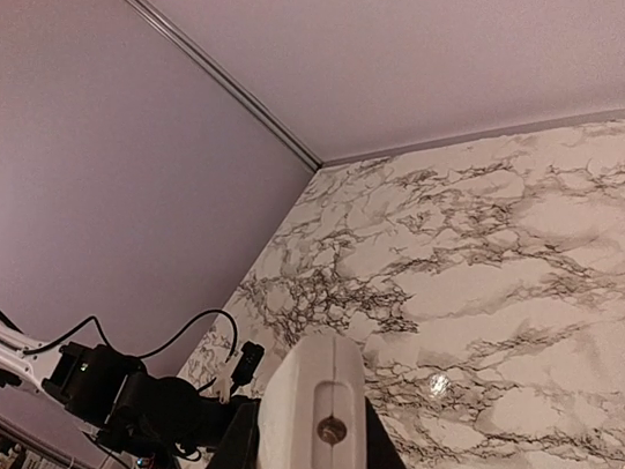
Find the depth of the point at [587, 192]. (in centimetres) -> 37.0
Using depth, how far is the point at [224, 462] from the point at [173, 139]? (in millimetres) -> 927
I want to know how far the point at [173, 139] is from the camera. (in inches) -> 35.2
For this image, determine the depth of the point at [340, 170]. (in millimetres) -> 903
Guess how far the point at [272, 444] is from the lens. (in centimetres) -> 6.5
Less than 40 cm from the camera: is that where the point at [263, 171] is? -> Nope.
